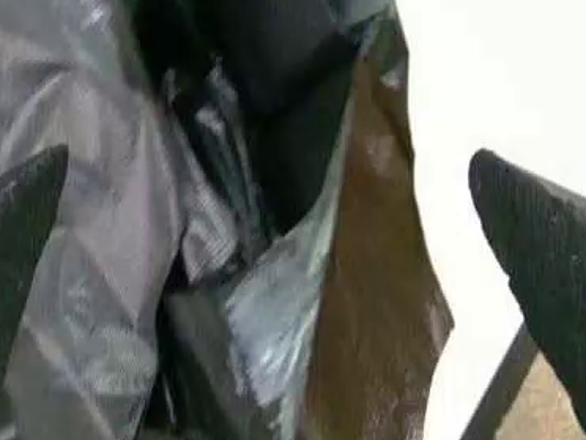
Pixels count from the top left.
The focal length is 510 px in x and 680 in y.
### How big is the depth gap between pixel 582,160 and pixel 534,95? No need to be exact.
About 14 cm further away.

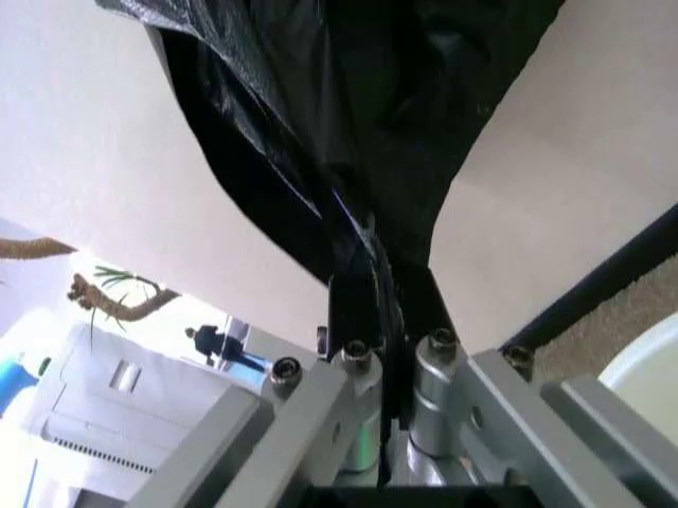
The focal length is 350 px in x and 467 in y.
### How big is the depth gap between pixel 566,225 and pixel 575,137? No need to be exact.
About 7 cm further away.

